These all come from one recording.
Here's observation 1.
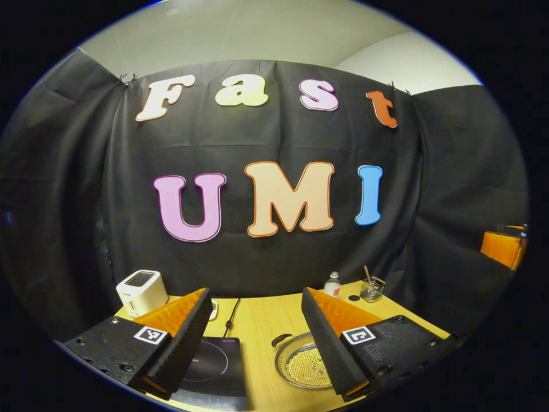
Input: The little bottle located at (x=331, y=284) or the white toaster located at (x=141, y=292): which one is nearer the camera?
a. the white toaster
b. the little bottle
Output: a.
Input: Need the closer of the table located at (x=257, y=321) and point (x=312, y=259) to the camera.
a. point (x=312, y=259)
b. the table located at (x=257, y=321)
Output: b.
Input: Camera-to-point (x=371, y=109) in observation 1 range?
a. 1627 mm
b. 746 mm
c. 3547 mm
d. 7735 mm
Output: b.
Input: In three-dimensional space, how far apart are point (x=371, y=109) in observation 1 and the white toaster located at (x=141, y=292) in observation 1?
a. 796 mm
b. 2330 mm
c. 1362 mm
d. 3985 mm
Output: c.
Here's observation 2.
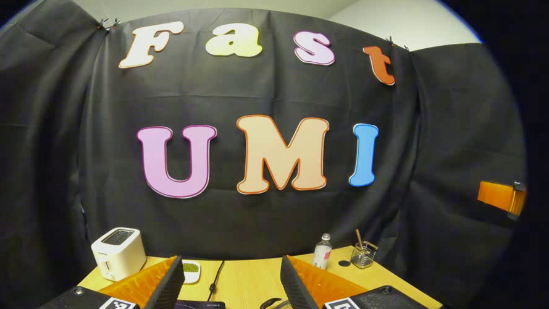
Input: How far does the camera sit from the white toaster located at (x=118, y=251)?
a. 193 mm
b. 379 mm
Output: b.
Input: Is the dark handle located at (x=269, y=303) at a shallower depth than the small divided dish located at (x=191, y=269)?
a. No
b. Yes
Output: b.
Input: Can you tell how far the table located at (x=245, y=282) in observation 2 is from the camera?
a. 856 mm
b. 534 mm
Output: b.
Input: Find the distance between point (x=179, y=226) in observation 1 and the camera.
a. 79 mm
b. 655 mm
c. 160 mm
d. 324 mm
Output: b.
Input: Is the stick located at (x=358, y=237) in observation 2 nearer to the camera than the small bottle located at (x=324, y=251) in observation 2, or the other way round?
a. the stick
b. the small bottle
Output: b.
